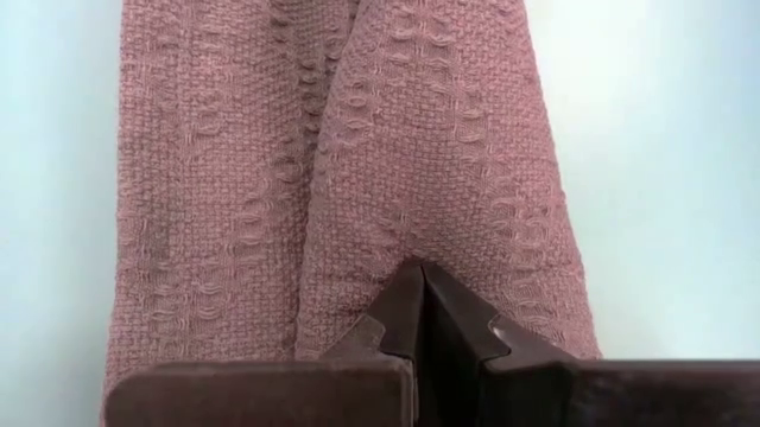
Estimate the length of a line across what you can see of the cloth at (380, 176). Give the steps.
Actual span ~ 12.5 cm
Endpoints: (119, 194), (556, 165)
Span in pixels = sqrt((556 - 119)**2 + (194 - 165)**2) = 438 px
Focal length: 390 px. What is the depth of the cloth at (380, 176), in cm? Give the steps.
Distance = focal length * actual span / span in pixels = 390 * 12.5 / 438 = 11.1 cm
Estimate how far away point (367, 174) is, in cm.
10.6
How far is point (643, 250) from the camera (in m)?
0.169
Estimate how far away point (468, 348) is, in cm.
6.3
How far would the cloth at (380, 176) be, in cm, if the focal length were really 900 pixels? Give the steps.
Distance = focal length * actual span / span in pixels = 900 * 12.5 / 438 = 25.7 cm
